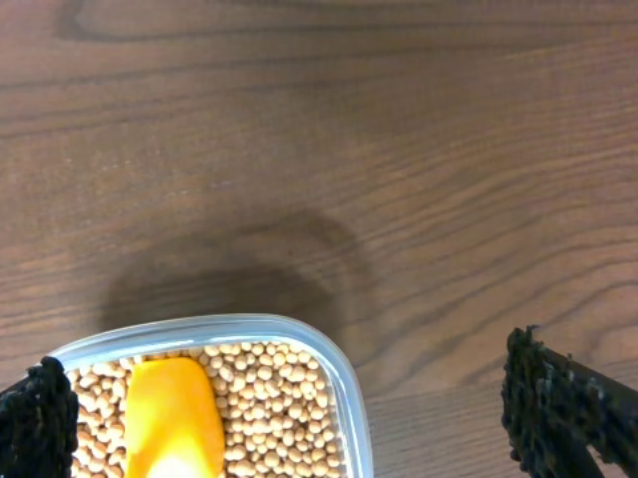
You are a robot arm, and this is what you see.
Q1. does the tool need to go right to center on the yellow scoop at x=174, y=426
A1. no

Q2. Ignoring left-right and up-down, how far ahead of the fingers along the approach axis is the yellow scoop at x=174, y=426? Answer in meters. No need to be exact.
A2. Looks like 0.06 m.

